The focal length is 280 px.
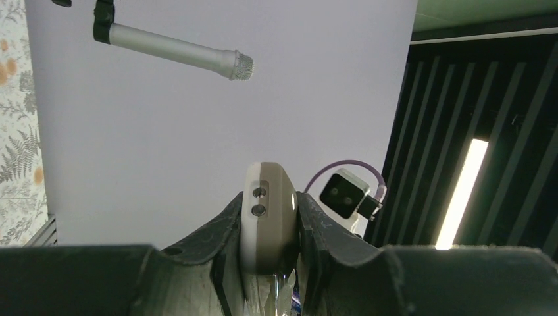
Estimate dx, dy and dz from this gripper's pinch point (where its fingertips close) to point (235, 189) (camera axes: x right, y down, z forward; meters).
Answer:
(-0.129, 0.067, 0.687)

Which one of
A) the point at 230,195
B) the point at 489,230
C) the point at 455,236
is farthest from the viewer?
the point at 455,236

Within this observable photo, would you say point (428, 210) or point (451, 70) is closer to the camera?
point (451, 70)

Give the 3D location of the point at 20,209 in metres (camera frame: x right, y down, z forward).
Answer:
(-0.527, 0.099, 0.569)

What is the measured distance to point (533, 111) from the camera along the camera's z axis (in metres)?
1.593

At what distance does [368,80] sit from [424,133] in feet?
6.022

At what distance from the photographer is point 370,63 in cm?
83.3

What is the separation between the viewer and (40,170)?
0.637m

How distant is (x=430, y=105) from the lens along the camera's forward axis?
234.2 centimetres

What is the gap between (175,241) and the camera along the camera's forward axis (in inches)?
32.68

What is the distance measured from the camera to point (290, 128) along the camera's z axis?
2.713ft

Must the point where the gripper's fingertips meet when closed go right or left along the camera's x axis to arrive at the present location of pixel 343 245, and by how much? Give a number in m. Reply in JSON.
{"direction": "right", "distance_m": 0.019}

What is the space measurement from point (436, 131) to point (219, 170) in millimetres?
2031

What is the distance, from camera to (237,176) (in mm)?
824

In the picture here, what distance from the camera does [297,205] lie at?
0.119 meters

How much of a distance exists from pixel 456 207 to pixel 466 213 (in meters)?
0.105

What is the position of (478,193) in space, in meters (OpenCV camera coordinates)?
(1.320, 0.215, 1.870)

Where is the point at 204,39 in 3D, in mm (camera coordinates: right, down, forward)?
(-187, -299, 691)

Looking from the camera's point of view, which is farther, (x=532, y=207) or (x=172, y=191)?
(x=532, y=207)

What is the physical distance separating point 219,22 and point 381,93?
51.7cm

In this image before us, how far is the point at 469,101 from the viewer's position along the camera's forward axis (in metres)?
2.007

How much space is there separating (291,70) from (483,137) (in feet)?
5.854

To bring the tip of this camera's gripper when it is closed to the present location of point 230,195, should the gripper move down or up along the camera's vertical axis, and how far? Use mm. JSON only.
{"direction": "down", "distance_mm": 84}

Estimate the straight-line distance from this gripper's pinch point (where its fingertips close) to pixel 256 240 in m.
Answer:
0.053

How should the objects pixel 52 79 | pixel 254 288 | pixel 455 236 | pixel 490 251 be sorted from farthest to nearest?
pixel 455 236 > pixel 52 79 > pixel 254 288 > pixel 490 251

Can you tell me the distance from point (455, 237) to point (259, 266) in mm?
2369

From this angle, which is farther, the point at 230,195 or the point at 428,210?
the point at 428,210
